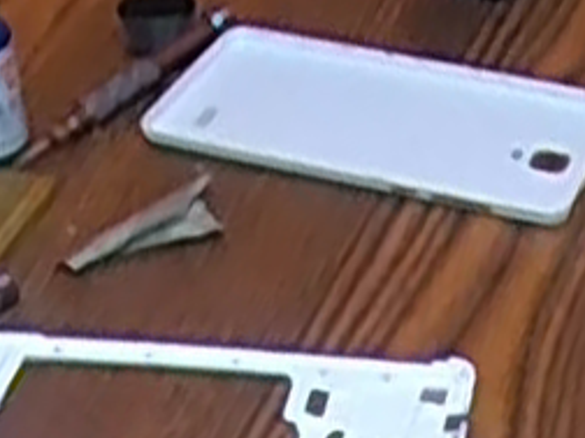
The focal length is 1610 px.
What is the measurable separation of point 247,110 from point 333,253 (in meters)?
0.084

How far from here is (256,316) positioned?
0.459m

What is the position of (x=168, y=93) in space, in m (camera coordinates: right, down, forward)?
(-0.043, -0.043, 0.561)

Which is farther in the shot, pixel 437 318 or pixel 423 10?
pixel 423 10

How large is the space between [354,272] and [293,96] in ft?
0.300

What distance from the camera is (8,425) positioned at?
1.384ft

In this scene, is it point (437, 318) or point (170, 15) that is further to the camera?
point (170, 15)

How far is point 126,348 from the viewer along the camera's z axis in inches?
17.35

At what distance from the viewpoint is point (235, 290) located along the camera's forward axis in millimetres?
468

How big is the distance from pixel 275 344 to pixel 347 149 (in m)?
0.098

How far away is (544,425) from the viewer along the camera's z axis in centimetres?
41.0

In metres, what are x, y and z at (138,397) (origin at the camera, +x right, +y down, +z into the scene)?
(-0.040, 0.047, 0.430)

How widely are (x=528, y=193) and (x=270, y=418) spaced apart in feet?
0.407

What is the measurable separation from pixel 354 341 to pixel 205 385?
44 mm

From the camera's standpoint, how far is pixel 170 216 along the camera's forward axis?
0.490 m

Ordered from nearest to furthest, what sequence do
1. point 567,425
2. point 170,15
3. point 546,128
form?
point 567,425 → point 546,128 → point 170,15

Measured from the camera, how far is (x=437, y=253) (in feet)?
1.539

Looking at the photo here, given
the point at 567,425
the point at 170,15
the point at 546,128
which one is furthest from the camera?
the point at 170,15

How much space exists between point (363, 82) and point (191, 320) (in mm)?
122

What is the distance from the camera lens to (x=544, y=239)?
1.557ft

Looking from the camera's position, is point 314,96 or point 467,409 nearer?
point 467,409

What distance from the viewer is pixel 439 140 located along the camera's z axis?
20.18 inches

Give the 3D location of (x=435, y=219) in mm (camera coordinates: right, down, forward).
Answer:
(43, 0, 488)
